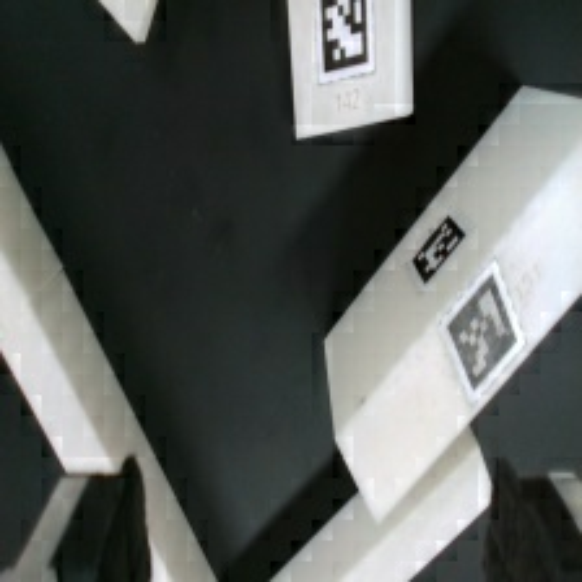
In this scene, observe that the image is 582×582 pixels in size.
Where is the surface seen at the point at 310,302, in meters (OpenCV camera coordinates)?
(0.008, 0.005, 0.220)

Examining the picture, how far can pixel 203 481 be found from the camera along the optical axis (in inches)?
9.41

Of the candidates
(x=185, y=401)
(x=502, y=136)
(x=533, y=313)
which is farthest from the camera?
(x=185, y=401)

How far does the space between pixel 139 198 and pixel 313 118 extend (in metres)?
0.09

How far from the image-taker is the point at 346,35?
7.25 inches

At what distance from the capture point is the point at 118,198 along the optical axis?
20.9cm

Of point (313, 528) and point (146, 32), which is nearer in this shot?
point (146, 32)

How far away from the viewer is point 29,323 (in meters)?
0.19

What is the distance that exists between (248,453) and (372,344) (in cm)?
9.0

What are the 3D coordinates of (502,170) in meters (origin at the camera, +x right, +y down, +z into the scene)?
(0.090, -0.028, 0.178)

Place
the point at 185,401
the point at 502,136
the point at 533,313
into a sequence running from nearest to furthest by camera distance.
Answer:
the point at 533,313, the point at 502,136, the point at 185,401

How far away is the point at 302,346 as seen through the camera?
0.22 meters

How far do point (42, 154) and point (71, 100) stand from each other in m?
0.02

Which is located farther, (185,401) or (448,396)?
(185,401)

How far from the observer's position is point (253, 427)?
0.765 feet

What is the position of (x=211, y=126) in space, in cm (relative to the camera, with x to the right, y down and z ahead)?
(-4.1, -4.5, 20.3)

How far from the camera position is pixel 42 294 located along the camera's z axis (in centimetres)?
19.8

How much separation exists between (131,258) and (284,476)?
0.358ft

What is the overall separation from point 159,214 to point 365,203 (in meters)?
0.10

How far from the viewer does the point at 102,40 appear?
0.640ft

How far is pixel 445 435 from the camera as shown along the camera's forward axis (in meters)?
0.17

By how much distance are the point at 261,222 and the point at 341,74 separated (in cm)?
5.8
